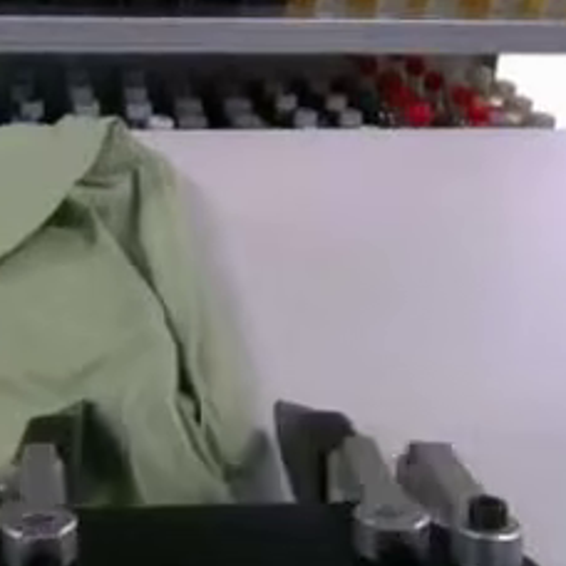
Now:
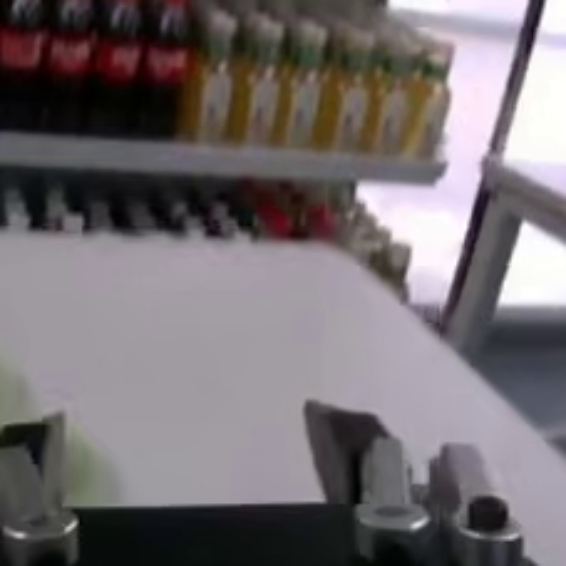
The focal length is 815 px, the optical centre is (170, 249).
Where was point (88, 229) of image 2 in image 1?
[178, 132]
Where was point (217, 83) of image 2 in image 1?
out of view
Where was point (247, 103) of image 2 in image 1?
out of view
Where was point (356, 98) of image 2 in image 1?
out of view
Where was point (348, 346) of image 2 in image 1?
out of view
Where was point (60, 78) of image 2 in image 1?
out of view
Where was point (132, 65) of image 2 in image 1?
out of view
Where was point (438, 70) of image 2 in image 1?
out of view
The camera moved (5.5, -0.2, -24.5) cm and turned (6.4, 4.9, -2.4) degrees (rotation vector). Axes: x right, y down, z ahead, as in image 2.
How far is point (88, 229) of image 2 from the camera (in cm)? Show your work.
Match in image 1: (178, 132)
Lens distortion: small
With the camera's turn undone = (178, 132) rotated by (-6.4, -4.9, 2.4) degrees = (111, 223)
Disparity in x = 111 - 88 = 23 px
Pixels from centre = 111 - 170 = -59 px
Depth = (focal length · move right - pixels from centre · move ahead) / disparity = (815 · 5.5 - (-59) · (-24.5)) / 23 = (4482.5 - 1445.5) / 23 = 3037 / 23 = 132.0 cm
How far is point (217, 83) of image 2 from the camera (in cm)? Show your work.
Match in image 1: out of view, so can't triangulate
Depth by eye ≈ 122.3 cm
